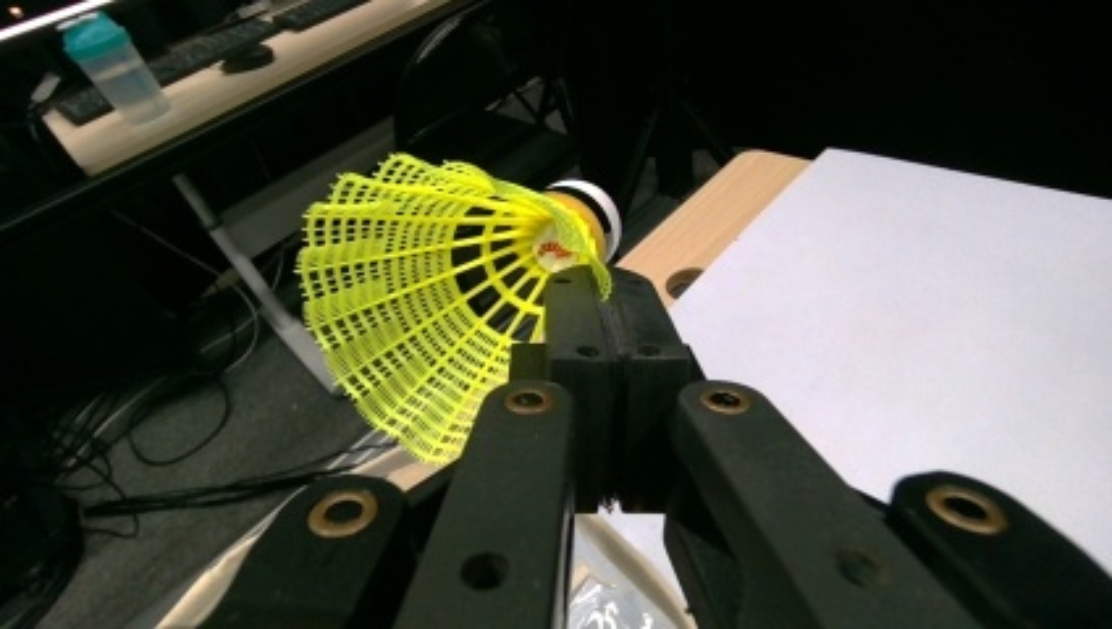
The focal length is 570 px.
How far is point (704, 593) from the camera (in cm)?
7.2
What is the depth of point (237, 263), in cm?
145.3
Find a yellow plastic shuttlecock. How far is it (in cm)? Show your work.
Location: (439, 242)
Opposite edges: (339, 379), (518, 187)
Size in pixels = √((518 - 339)² + (379 - 187)²) = 262 px
True size ≈ 6.8 cm
Depth = focal length × true size / size in pixels = 570 × 6.8 / 262 = 14.8 cm
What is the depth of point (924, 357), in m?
0.419
